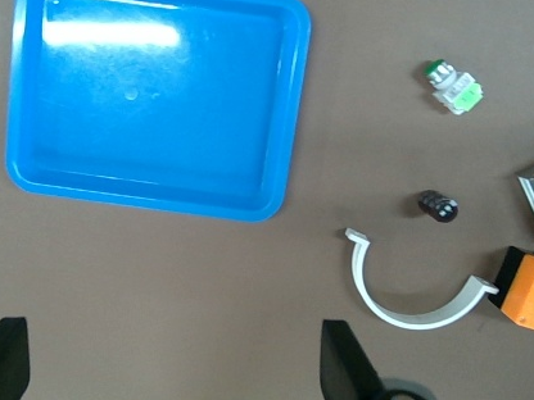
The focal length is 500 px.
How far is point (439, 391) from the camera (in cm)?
65.5
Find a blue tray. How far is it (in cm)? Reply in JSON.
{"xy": [157, 110], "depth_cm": 59.9}
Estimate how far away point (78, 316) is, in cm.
64.9
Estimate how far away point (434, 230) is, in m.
0.618
